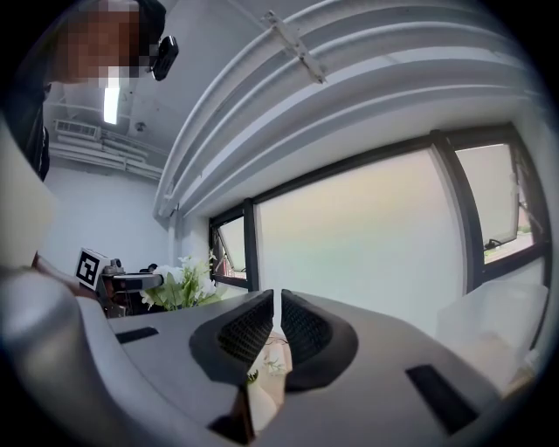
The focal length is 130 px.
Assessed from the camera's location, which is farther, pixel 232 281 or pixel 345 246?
pixel 232 281

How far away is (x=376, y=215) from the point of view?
0.706 m

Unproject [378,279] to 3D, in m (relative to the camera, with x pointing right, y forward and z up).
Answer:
(0.592, 0.652, -0.339)

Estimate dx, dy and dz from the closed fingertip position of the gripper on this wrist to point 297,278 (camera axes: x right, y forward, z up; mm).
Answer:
(142, 881, -383)

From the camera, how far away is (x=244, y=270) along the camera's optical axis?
5.011 feet

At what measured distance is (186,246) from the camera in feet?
5.343

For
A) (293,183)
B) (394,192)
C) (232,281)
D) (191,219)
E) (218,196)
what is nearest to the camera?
(394,192)

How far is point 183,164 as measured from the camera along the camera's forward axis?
1107 millimetres

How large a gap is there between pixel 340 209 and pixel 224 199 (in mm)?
1068

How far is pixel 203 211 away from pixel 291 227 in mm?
1154

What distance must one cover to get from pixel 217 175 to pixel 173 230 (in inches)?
51.84

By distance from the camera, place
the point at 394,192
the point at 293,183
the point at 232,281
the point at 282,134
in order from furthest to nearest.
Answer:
the point at 232,281, the point at 293,183, the point at 282,134, the point at 394,192

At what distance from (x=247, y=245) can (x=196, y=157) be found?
879mm

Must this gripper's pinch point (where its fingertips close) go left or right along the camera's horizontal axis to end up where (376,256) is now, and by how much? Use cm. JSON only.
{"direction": "right", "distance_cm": 58.4}

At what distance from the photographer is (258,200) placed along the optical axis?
1.275 m

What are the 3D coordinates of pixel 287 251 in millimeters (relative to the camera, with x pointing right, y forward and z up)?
(62, 1072, -226)

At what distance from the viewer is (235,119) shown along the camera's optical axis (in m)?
0.624

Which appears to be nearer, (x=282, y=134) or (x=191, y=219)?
(x=282, y=134)

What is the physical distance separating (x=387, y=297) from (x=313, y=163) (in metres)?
0.975

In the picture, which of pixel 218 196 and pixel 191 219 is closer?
pixel 218 196

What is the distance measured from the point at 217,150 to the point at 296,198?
711mm

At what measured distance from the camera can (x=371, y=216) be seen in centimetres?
72.2

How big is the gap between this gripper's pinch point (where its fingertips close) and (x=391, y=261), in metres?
0.853

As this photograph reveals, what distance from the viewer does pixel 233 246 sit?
161.3 cm

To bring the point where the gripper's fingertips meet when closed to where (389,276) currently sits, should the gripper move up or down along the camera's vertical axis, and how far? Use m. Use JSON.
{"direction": "down", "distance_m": 0.258}

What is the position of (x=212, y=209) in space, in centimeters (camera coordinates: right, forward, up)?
(-81.3, 148.1, 17.5)

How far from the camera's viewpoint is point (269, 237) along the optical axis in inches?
47.60
